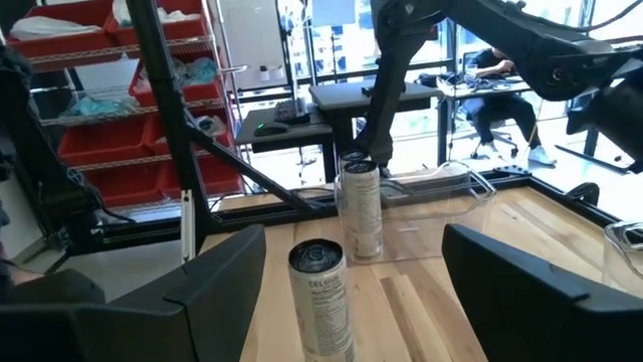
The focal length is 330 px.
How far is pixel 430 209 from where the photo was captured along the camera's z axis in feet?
2.284

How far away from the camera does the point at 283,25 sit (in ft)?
9.623

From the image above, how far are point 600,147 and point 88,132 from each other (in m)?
4.551

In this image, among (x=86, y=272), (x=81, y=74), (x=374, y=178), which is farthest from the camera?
(x=81, y=74)

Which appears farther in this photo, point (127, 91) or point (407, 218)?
point (127, 91)

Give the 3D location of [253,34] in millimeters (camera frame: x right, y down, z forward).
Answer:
(-621, -1231, 2730)

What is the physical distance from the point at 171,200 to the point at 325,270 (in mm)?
2307

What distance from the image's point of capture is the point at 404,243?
542 millimetres

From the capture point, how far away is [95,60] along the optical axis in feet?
7.127

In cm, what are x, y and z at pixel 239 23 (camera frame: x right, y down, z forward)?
(-71.7, -128.4, 264.4)

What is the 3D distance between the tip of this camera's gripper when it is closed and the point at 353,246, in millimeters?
452

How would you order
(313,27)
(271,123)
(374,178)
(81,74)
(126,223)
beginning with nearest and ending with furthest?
(374,178) < (126,223) < (271,123) < (81,74) < (313,27)

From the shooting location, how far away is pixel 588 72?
31.7 centimetres

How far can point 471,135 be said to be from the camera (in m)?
3.458

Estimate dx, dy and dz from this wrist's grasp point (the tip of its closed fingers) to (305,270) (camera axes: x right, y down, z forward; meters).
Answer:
(-0.030, 0.063, 0.189)

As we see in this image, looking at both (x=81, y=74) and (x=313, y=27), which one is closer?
(x=81, y=74)

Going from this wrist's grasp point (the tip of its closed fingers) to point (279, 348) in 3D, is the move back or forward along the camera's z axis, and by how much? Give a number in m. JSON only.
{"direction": "forward", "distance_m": 0.299}

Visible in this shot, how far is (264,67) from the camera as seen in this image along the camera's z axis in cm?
286.3

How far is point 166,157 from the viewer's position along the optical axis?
7.355 ft

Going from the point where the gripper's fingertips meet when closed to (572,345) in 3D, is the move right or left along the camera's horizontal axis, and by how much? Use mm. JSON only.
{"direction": "right", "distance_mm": 33}

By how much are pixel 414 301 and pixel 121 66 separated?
8.764 ft

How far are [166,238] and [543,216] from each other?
76.6 cm

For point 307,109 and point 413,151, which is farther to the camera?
point 413,151

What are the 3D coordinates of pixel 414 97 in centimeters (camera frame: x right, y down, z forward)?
(32.9, -31.9, 123.6)

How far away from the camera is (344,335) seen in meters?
0.332

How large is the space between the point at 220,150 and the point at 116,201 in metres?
2.231

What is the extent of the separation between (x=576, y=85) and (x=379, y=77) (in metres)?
0.297
